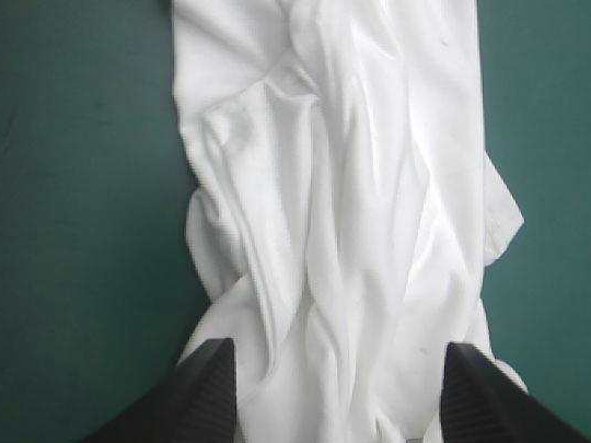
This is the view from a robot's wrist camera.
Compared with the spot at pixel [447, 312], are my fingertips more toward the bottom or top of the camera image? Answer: bottom
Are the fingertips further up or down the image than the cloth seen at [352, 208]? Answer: down
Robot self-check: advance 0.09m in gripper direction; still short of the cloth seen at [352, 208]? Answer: yep
